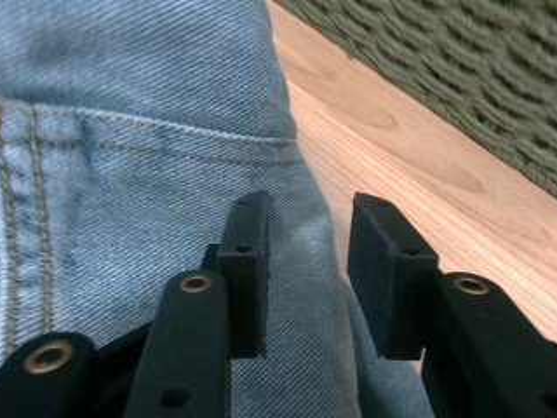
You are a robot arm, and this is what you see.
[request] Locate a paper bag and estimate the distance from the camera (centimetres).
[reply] Not in the image
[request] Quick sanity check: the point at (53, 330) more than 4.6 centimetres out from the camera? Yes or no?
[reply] Yes
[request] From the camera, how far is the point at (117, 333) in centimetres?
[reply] 8.3
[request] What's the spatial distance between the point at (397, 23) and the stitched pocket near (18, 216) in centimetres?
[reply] 17.0
